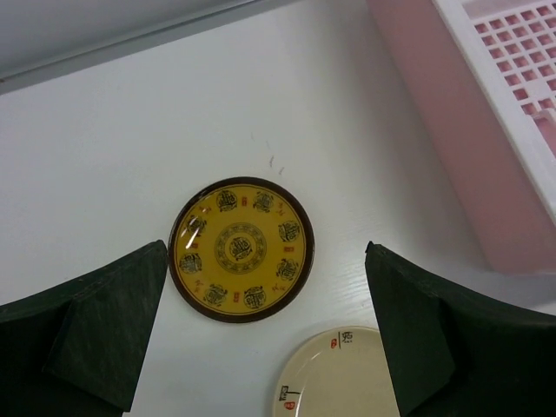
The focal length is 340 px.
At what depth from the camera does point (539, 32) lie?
40.5 cm

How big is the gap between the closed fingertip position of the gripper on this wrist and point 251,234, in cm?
21.5

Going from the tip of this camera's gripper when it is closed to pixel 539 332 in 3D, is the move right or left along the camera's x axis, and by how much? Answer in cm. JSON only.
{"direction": "right", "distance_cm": 4.5}

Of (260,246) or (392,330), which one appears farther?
(260,246)

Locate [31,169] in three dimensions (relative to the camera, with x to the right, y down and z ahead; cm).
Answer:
(-30.4, -4.8, 41.1)

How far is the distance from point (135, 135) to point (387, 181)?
30.2 cm

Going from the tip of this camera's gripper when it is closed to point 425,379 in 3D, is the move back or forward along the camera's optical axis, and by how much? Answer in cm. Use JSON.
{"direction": "back", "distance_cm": 6.0}

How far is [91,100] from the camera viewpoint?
0.44 m

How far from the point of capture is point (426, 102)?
0.34 metres

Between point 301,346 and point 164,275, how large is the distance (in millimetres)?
222

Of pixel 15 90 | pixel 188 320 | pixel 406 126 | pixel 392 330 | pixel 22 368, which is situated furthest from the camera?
pixel 15 90

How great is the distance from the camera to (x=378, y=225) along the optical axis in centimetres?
35.8

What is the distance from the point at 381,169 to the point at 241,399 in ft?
0.90

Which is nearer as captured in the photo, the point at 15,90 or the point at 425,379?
the point at 425,379

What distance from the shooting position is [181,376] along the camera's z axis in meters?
0.33

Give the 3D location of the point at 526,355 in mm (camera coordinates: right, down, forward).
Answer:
(39, 23, 53)

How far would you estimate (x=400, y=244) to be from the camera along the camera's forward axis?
35.0cm

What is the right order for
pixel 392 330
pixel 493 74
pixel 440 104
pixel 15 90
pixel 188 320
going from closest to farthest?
1. pixel 392 330
2. pixel 493 74
3. pixel 440 104
4. pixel 188 320
5. pixel 15 90

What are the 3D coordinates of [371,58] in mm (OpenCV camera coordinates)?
(113, -188, 423)

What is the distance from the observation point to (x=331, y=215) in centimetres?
36.5

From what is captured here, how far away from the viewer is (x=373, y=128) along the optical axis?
1.292 ft

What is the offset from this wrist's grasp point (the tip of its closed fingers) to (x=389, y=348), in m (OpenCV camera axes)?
(0.045, 0.030, -0.031)

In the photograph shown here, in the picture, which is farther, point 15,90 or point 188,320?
point 15,90

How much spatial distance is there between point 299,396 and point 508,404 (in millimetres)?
284

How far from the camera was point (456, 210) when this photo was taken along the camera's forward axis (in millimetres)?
354

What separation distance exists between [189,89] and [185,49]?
0.07 metres

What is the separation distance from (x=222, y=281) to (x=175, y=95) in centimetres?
24.3
